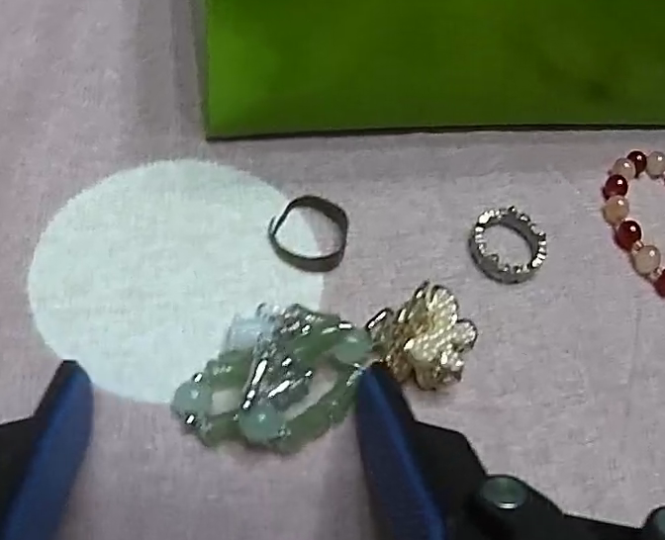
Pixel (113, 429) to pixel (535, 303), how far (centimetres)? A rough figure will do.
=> Around 11 centimeters
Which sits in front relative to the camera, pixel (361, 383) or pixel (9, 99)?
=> Pixel (361, 383)
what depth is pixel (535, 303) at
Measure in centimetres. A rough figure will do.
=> Around 16 centimeters
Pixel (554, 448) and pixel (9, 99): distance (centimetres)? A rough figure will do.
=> Around 18 centimeters
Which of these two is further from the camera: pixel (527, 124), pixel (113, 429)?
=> Pixel (527, 124)
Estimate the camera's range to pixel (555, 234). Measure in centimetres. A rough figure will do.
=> Around 17 centimeters
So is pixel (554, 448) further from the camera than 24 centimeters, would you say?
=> No
